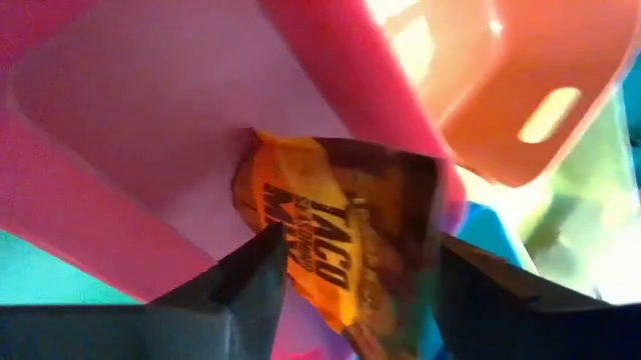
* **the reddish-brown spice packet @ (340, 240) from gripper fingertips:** 0.6cm
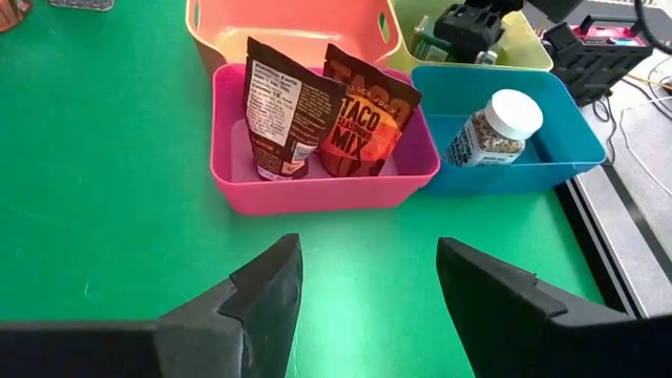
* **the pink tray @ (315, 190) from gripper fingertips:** 16.6cm
